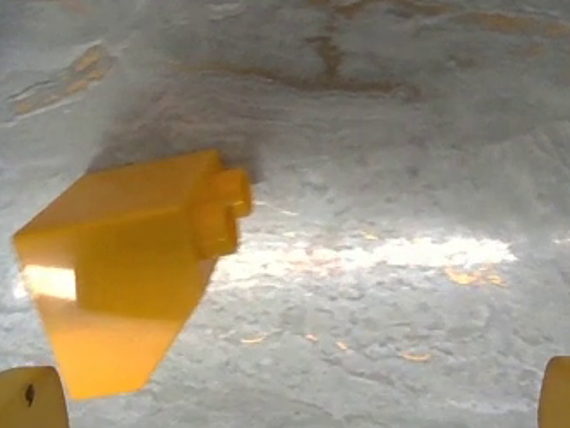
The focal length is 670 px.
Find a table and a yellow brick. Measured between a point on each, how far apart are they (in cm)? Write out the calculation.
Table: pixel (515, 73), depth ≈ 12.4 cm
Yellow brick: pixel (129, 272), depth ≈ 10.5 cm
Offset across the image ≈ 7.5 cm
Depth offset = 12.4 - 10.5 = 1.9 cm
Distance = √(offset across the image² + depth offset²) = √(7.5² + 1.9²) = 7.7 cm
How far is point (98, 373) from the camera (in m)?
0.111
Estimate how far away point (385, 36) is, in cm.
12.4
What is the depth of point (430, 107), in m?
0.127
